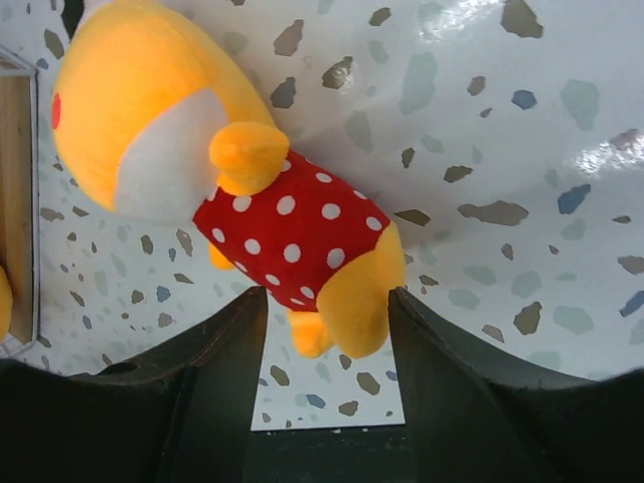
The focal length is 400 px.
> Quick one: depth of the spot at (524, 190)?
Approx. 18.2cm.
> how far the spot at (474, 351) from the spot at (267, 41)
Approx. 18.6cm.
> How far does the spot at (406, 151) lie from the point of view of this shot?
Approx. 19.6cm.
